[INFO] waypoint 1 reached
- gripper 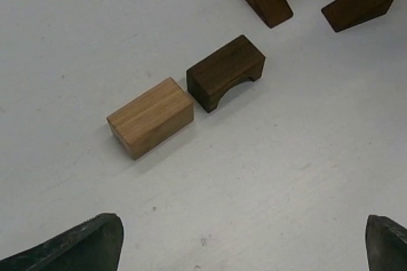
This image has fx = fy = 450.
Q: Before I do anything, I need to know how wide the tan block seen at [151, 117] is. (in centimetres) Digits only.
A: 3.8
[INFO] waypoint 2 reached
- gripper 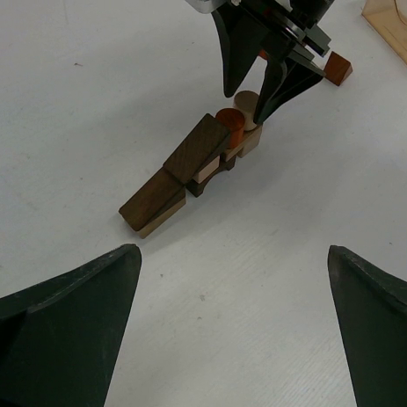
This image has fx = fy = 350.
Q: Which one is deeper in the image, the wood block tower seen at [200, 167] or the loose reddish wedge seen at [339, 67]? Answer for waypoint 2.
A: loose reddish wedge
